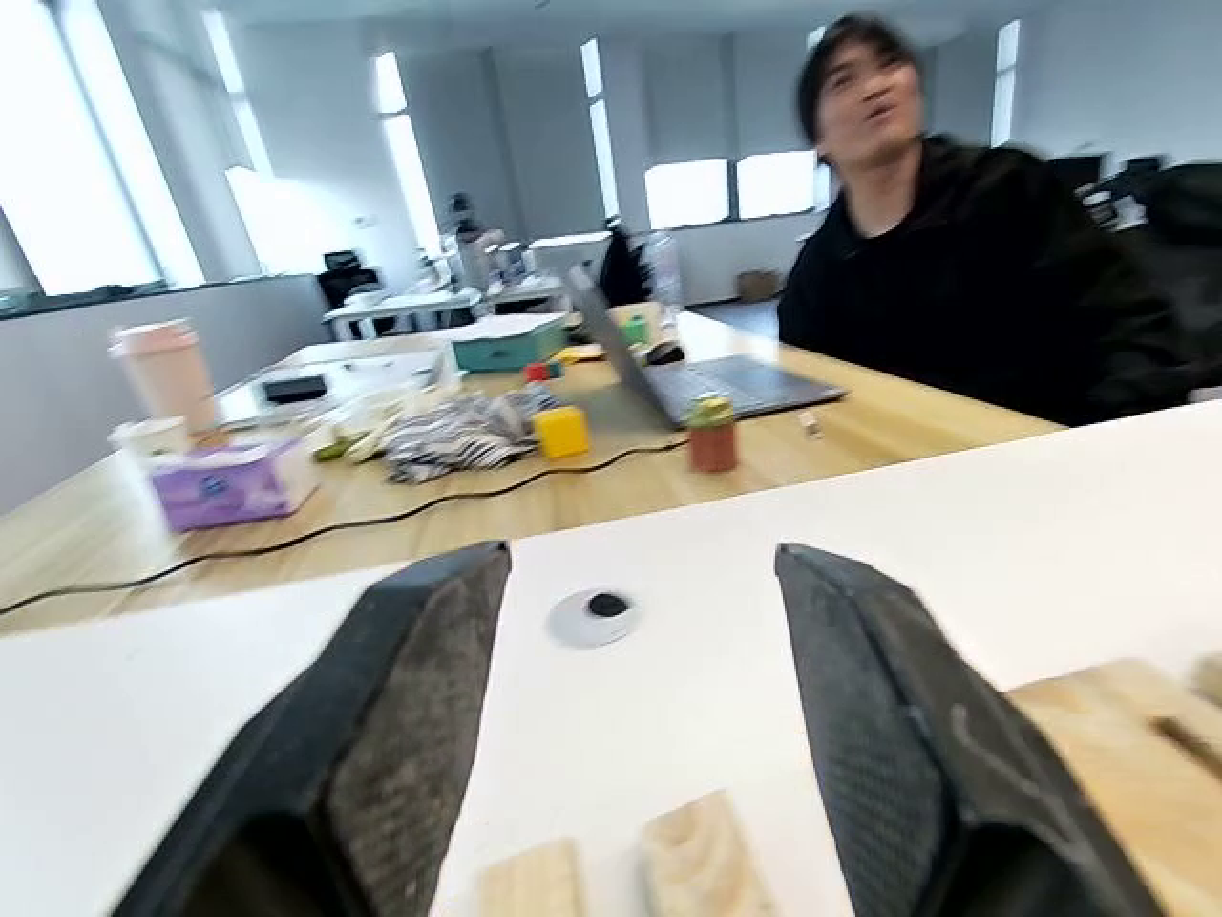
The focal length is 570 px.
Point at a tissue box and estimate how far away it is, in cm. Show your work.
Position in the image: (226, 486)
Opposite edges: (229, 448), (240, 522)
Apparent size = √((240 − 229)² + (522 − 448)²) = 75 px
True size ≈ 7.7 cm
Distance from the camera = focal length × true size ÷ apparent size = 570 × 7.7 ÷ 75 = 58.5 cm
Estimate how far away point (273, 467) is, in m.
0.595
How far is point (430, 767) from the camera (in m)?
0.067
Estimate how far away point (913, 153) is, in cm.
85.5
